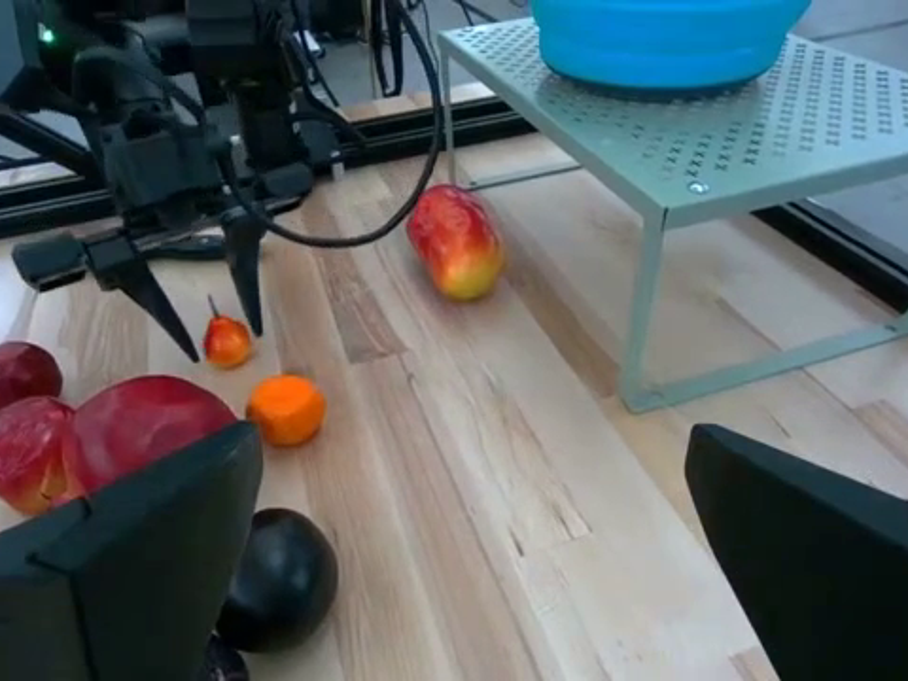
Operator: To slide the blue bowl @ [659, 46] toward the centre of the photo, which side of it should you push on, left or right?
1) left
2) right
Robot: 2
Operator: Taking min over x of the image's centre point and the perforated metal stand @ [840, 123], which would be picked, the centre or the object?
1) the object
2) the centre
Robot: 2
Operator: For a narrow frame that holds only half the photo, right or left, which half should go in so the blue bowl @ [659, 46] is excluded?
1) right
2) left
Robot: 2
